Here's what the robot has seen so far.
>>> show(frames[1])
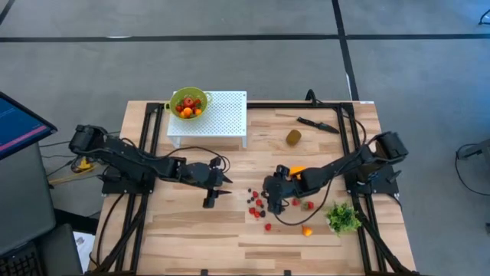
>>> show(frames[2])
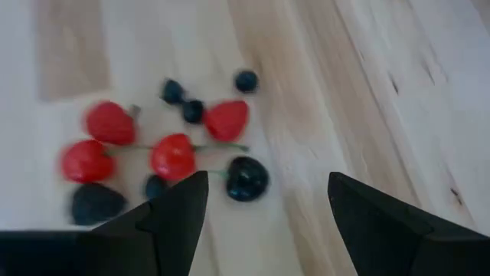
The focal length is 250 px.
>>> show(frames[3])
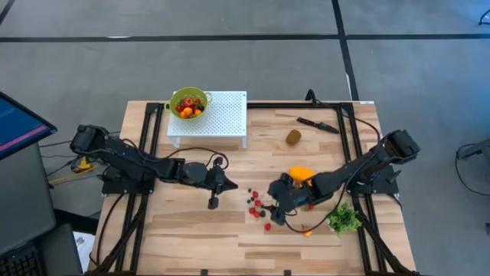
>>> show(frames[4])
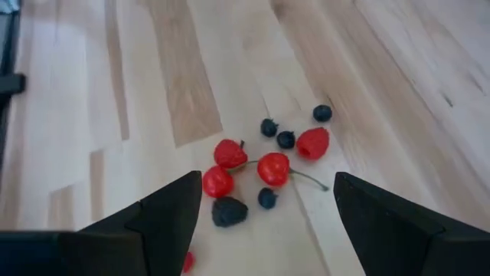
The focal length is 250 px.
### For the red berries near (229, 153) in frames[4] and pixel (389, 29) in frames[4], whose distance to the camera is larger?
Pixel (389, 29) in frames[4].

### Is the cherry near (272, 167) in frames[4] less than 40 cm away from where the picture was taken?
Yes.

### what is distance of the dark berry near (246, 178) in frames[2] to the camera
12.7 cm.

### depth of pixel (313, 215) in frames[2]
14.2 cm.

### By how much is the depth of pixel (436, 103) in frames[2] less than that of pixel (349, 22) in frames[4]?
8.0 cm.

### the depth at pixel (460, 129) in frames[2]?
15.6 cm.

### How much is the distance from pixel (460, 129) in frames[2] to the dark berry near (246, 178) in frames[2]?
14.2 cm.

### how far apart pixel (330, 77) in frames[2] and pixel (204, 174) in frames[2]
11.1 cm.

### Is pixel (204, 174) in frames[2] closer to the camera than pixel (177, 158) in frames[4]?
Yes.

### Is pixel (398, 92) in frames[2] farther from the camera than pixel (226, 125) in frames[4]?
No.

